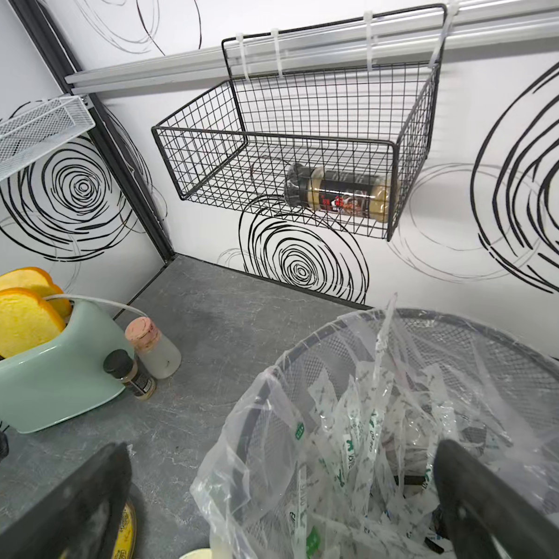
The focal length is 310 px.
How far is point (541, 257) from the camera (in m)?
0.411
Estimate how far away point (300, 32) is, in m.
0.346
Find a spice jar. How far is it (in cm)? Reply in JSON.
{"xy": [156, 352], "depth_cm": 56.1}
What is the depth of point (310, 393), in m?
0.258
